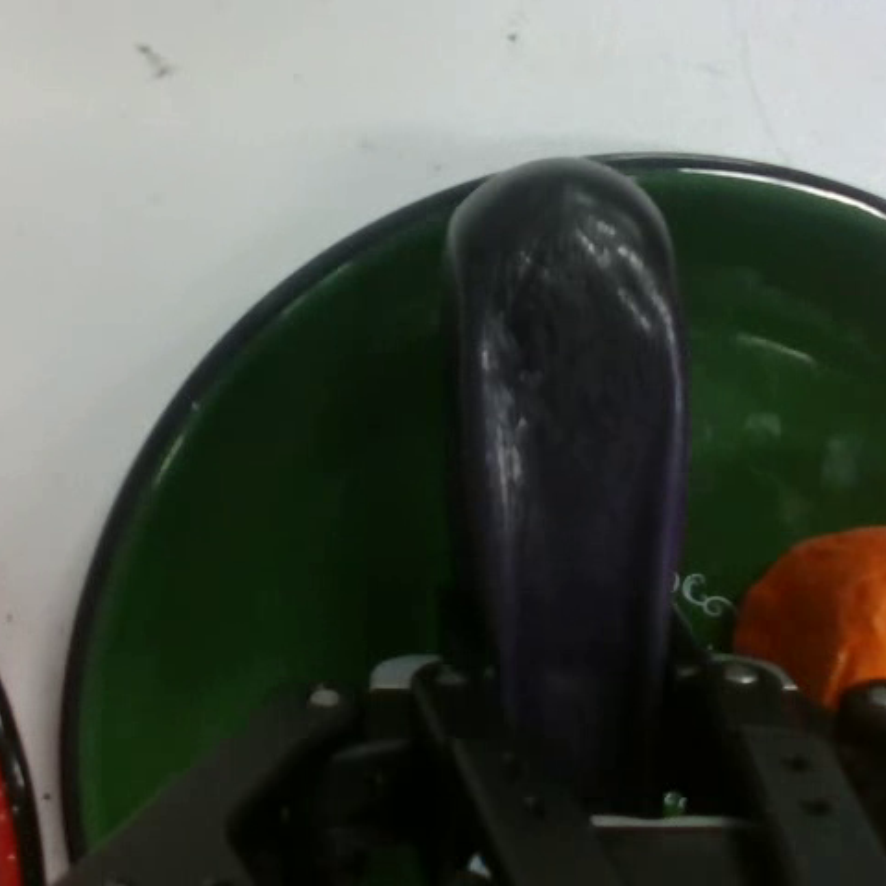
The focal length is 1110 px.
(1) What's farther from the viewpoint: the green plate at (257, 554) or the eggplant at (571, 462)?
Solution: That's the green plate.
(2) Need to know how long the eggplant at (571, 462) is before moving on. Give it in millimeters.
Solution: 89 mm end to end.
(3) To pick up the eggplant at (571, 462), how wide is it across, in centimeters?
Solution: 3.2 cm or so.
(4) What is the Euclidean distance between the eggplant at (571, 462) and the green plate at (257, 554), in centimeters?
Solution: I'd say 10.1 cm.
